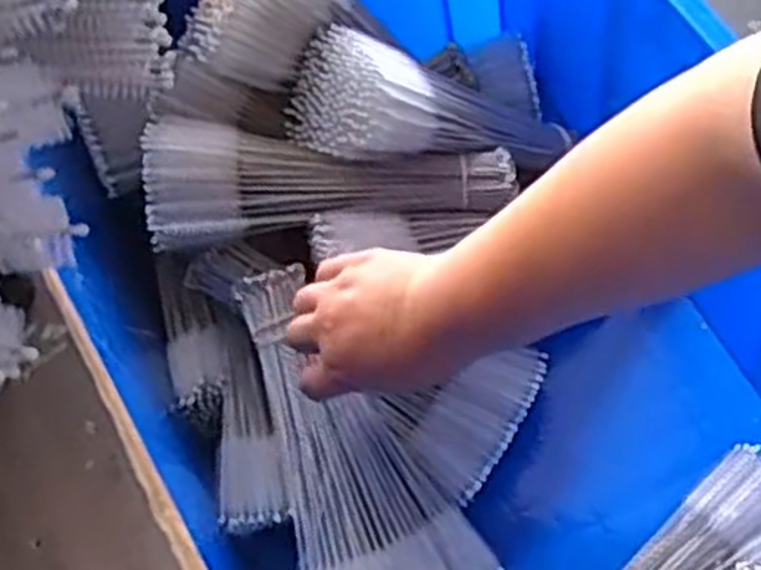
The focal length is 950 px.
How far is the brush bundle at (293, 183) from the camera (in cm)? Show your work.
Edge pixels: (143, 185), (510, 157)
Actual size ≈ 25.3 cm
Size in the image = sqrt((510 - 143)^2 + (185 - 157)^2) = 368 px
Depth = focal length * actual size / size in the image = 950 * 25.3 / 368 = 65.3 cm
